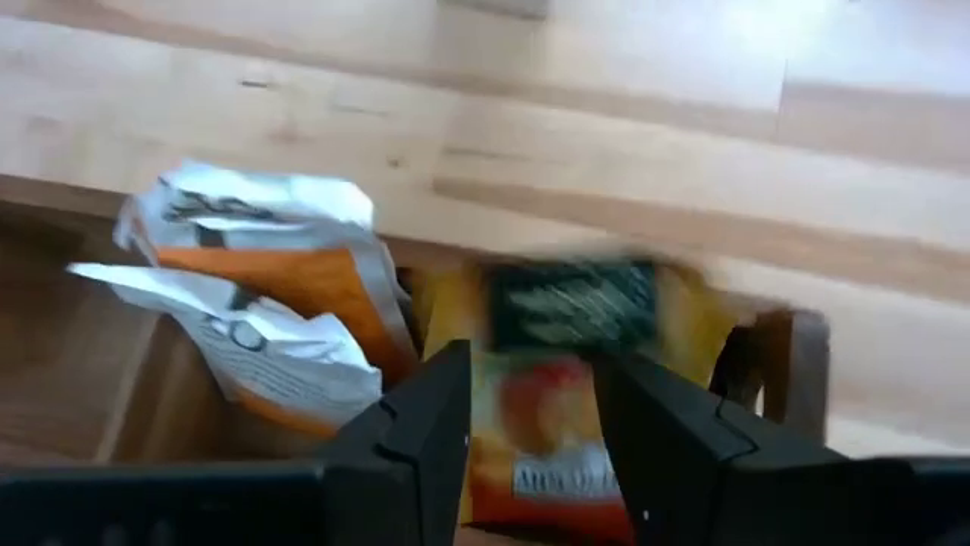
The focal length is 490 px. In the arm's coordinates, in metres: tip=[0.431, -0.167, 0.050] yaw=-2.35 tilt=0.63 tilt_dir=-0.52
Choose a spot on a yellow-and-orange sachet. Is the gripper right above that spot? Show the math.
Yellow-and-orange sachet: pixel (569, 378)
Going straight down, the gripper lands at: (538, 359)
Gap right in the image: about 0.006 m
Gap up in the image: about -0.004 m
Image right, in the arm's axes = (cos(yaw), sin(yaw)) = (cos(-2.35), sin(-2.35)) = (-0.703, -0.711)
Image up, in the arm's axes = (-sin(yaw), cos(yaw)) = (0.711, -0.703)
Move = gap right * image right + gap up * image up = 0.006 * (-0.703, -0.711) + (-0.004) * (0.711, -0.703) = (-0.007, -0.001) m
Goal = tip + move = (0.431, -0.167) + (-0.007, -0.001) = (0.424, -0.168) m
Length of the move = sqrt((-0.007)^2 + (-0.001)^2) = 0.007 m
Lined up (within 0.02 m)? 0.007 < 0.02, so yes
